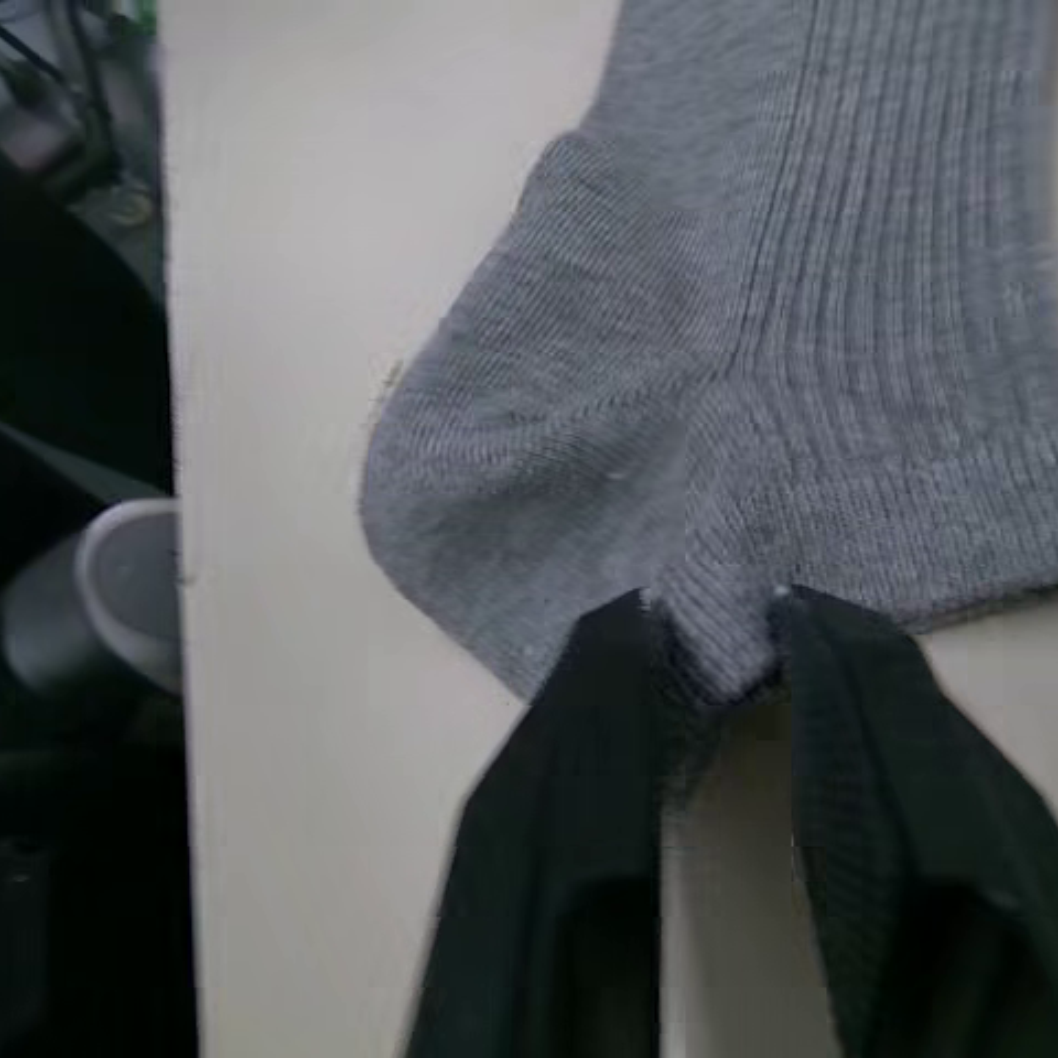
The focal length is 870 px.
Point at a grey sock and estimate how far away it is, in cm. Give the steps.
Pixel: (750, 353)
Opposite edges: (399, 384), (1057, 300)
Span in pixels = √((1057 - 399)² + (384 - 300)²) = 663 px
Actual span ≈ 9.4 cm
Distance from the camera = focal length × actual span / span in pixels = 870 × 9.4 / 663 = 12.3 cm
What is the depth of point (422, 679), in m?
0.116
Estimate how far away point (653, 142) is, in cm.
14.7
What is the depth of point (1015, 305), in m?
0.112
